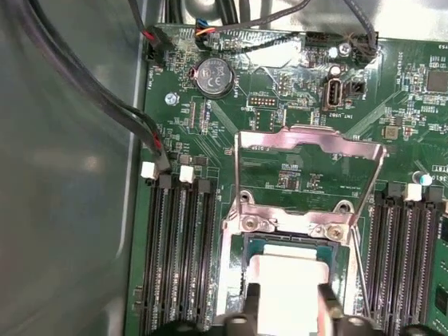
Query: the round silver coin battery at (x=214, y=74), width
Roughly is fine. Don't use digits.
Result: twenty-one millimetres
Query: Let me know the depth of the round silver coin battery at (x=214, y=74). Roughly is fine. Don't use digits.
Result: one hundred seventy millimetres
